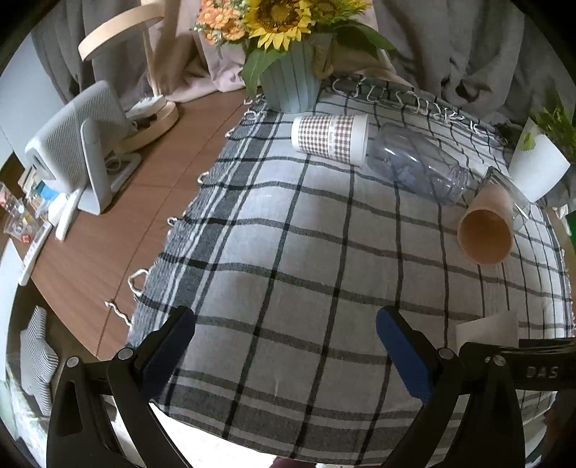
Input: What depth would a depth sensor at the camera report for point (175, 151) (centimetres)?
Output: around 32.3cm
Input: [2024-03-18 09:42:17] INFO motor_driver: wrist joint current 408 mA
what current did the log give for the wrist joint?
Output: the log gave a wrist joint current of 408 mA.
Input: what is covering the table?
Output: it's covered with a grey and black checked cloth with a fringed edge.
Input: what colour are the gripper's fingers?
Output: the gripper's fingers are black.
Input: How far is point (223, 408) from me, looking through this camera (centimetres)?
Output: around 14.1cm
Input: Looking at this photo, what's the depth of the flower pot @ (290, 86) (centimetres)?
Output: around 30.0cm
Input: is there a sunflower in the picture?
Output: yes, there's a sunflower at the top of the photo.
